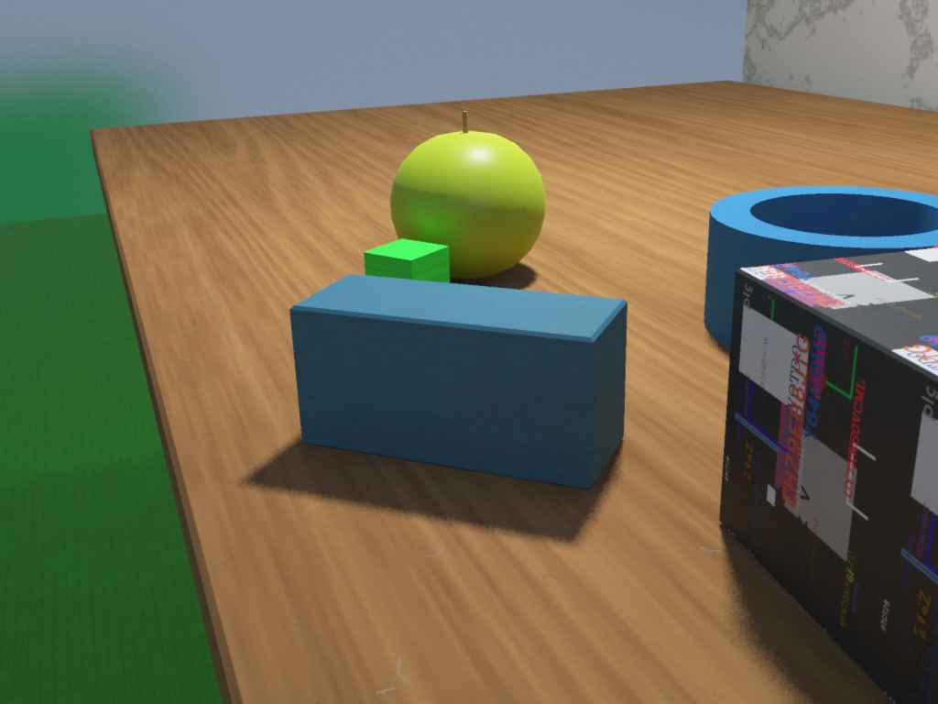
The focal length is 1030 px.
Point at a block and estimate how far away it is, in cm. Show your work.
Pixel: (463, 376)
Endpoints: (295, 365), (624, 396)
Size in the image = √((624 − 295)² + (396 − 365)²) = 330 px
Real size ≈ 10.4 cm
Depth = focal length × real size / size in the image = 1030 × 10.4 / 330 = 32.5 cm
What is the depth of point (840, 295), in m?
0.23
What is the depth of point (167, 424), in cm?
35.6
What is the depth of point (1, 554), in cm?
181.5
